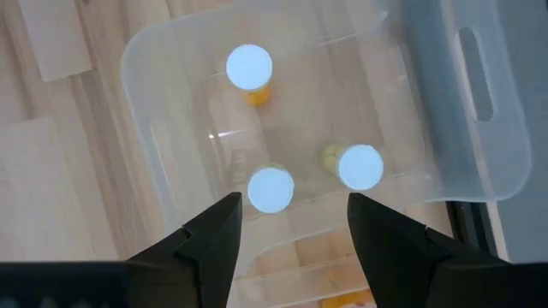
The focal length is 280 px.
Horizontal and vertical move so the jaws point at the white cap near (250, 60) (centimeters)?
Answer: Left: 2.3 cm, up: 5.1 cm
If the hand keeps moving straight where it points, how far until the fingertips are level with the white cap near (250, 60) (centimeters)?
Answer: 6.7 cm
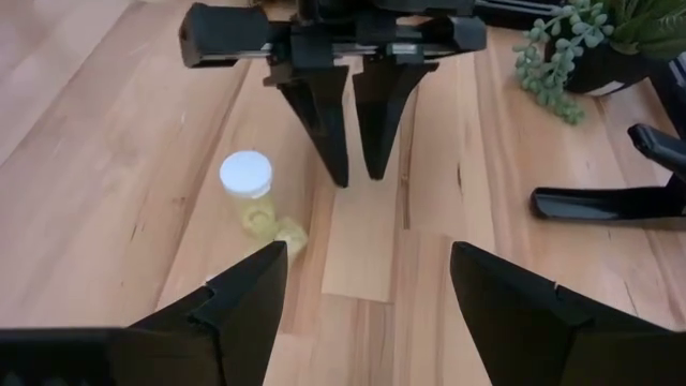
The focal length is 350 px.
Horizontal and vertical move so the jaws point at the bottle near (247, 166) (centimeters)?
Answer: Left: 5.9 cm, up: 0.7 cm
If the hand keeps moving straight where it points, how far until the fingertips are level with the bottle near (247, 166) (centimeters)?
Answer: 7.7 cm
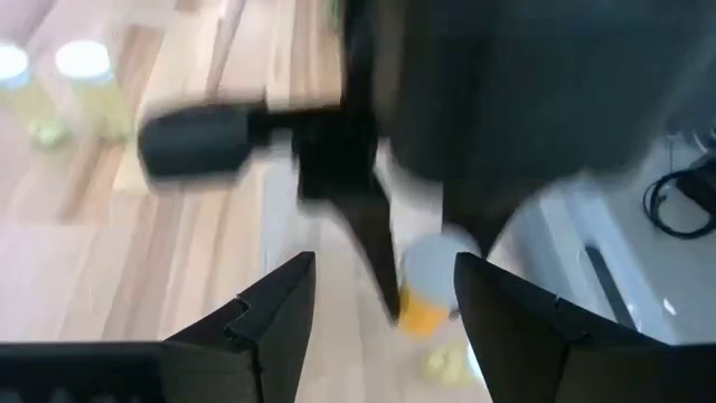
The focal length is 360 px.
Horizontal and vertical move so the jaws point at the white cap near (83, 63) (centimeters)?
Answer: Left: 17.0 cm, up: 5.9 cm
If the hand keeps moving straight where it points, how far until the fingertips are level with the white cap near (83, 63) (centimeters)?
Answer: 12.9 cm
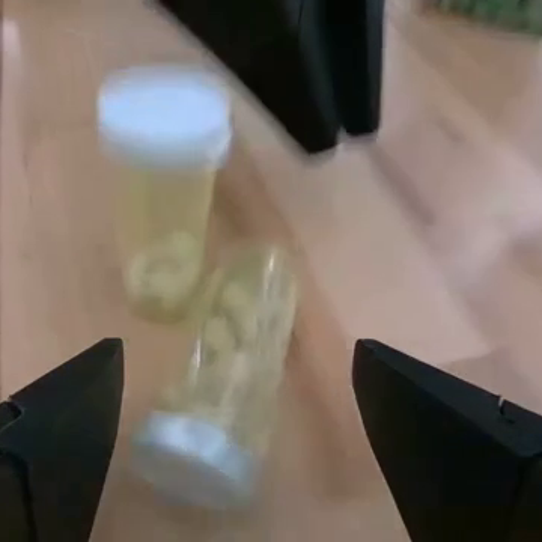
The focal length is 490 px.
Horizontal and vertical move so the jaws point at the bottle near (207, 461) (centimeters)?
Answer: Left: 0.9 cm, down: 1.1 cm
